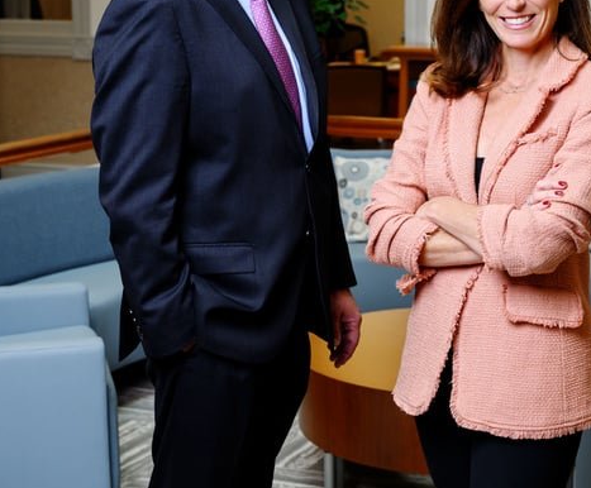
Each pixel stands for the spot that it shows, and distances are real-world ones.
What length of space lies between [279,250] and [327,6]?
174 inches

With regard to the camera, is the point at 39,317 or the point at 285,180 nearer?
the point at 285,180

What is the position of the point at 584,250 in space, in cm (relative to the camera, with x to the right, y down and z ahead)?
(48, 1, 212)

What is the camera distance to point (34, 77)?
9281 millimetres

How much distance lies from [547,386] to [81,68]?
7427mm

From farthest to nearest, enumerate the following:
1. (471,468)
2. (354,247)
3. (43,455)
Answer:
1. (354,247)
2. (43,455)
3. (471,468)

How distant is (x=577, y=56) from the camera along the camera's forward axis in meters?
2.12

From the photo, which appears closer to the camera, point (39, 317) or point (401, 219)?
point (401, 219)

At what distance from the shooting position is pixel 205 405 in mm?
2266

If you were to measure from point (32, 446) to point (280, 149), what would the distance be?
1722mm

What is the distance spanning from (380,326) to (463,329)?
2.32 meters

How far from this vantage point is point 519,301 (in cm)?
207

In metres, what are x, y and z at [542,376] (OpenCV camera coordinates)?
(0.40, 0.21, 2.06)

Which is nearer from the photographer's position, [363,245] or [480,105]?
[480,105]

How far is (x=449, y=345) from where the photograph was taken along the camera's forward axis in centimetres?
211

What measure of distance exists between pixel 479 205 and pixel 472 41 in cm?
31

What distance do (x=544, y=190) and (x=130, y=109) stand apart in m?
0.69

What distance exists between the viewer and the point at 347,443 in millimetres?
3801

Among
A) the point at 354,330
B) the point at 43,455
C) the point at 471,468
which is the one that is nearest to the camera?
the point at 471,468

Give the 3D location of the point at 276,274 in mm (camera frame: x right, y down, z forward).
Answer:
(-33, 54, 2235)

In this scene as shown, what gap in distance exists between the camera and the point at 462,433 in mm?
2159

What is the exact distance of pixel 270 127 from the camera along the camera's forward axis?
2.22 m

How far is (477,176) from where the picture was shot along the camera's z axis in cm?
216
